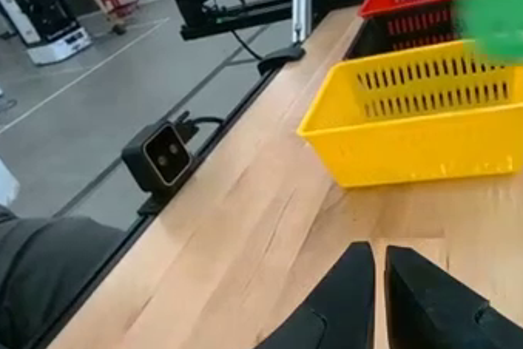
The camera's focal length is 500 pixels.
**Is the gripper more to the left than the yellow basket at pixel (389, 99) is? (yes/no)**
Yes

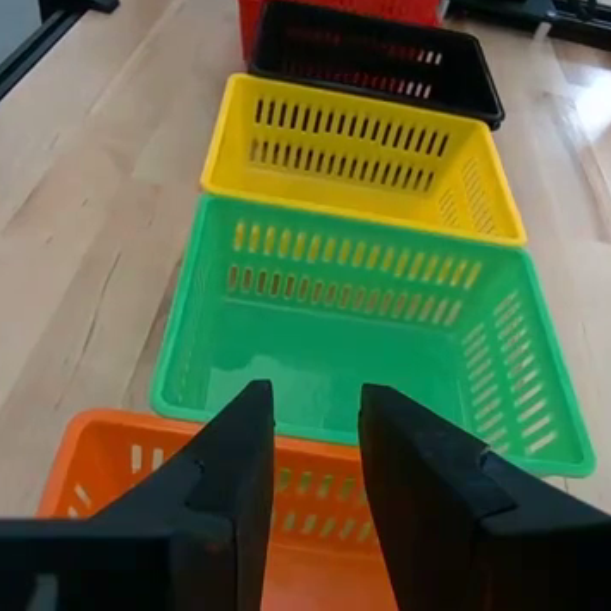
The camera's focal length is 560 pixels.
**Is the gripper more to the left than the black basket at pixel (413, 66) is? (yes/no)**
Yes

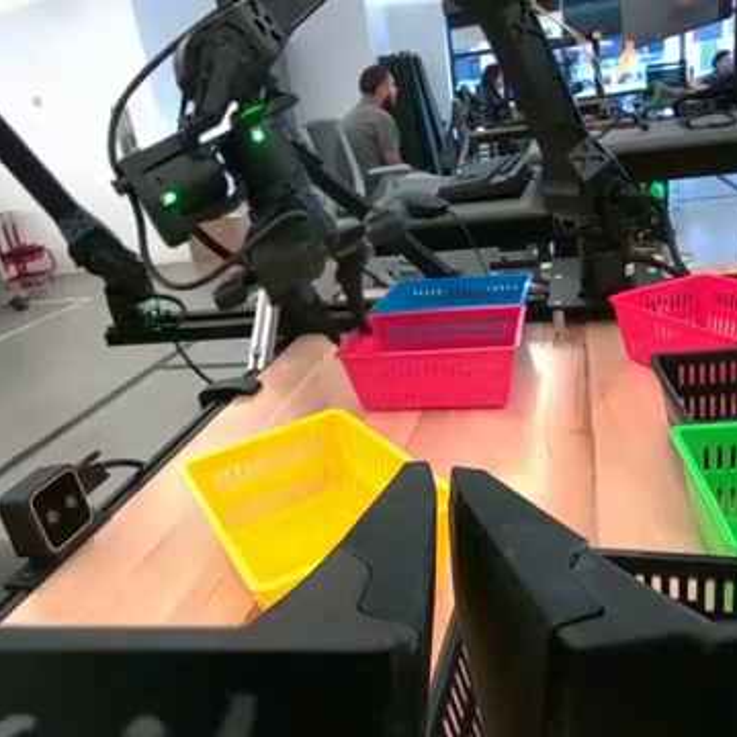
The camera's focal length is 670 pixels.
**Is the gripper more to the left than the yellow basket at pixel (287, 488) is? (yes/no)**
No

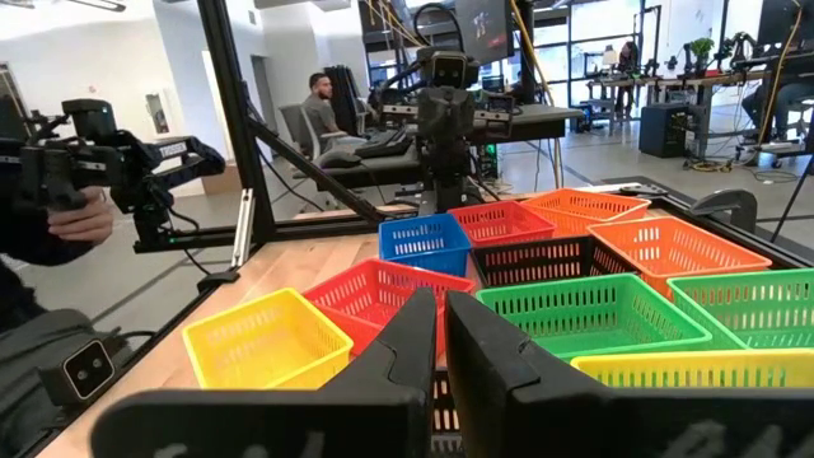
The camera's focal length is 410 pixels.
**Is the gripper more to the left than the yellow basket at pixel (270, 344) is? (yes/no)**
No

